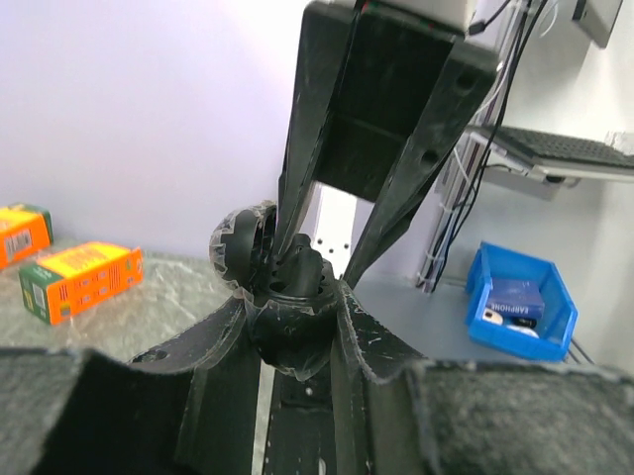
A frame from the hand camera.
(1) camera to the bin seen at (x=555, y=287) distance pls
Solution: 0.740 meters
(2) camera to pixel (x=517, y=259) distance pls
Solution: 0.823 meters
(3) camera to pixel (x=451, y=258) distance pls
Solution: 0.900 meters
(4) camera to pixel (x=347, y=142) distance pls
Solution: 0.193 meters
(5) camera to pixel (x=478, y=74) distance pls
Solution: 0.147 meters
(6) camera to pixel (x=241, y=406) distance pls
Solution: 0.091 meters
